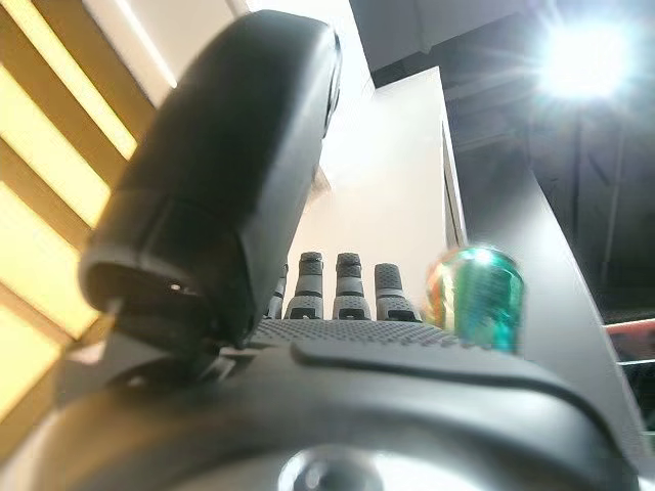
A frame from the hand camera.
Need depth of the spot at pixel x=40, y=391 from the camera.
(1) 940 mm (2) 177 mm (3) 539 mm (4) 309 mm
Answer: (3)
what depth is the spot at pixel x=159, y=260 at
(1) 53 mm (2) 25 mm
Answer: (1)
